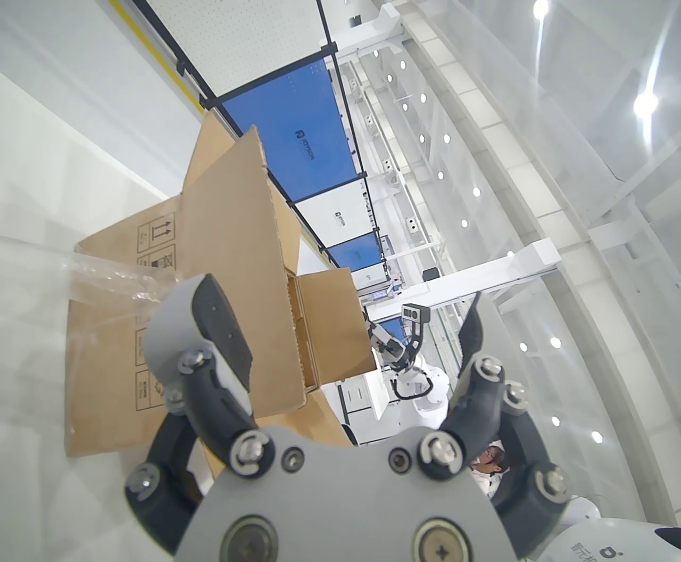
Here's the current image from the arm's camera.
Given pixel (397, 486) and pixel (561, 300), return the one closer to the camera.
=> pixel (397, 486)
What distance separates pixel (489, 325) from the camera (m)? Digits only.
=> 0.10
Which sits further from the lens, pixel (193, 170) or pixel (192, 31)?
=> pixel (192, 31)
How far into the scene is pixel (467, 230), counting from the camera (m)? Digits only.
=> 6.53
